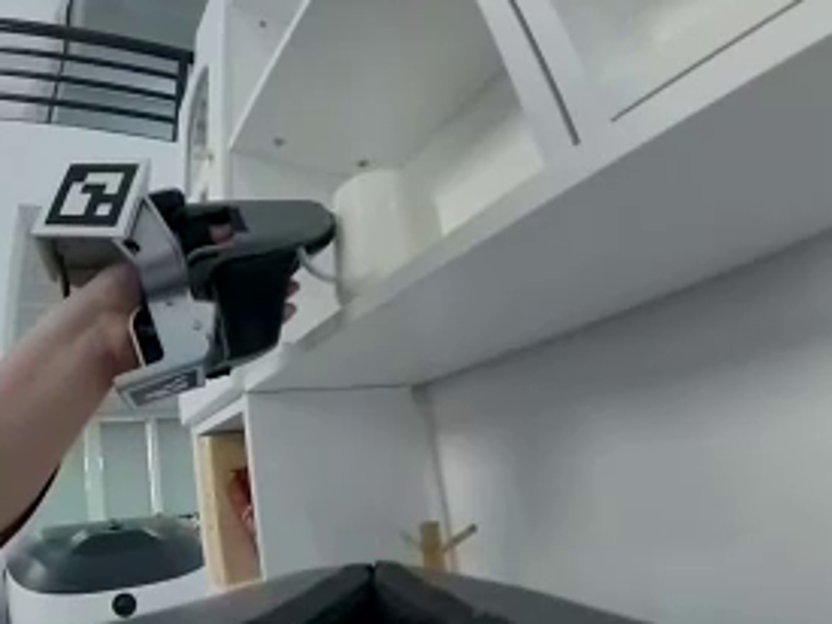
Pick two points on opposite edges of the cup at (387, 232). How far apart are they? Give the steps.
Physical span ≈ 6.7 cm
Opposite edges: (339, 236), (432, 229)
Span in the image = √((432 − 339)² + (236 − 229)²) = 93 px
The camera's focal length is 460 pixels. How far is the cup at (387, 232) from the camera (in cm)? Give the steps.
Depth = focal length × physical span / span in the image = 460 × 6.7 / 93 = 33.1 cm
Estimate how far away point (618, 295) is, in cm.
32.1
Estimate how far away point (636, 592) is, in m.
0.352
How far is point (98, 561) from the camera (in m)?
0.847
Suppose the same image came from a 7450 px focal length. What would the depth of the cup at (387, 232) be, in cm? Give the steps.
Depth = focal length × physical span / span in the image = 7450 × 6.7 / 93 = 536.7 cm
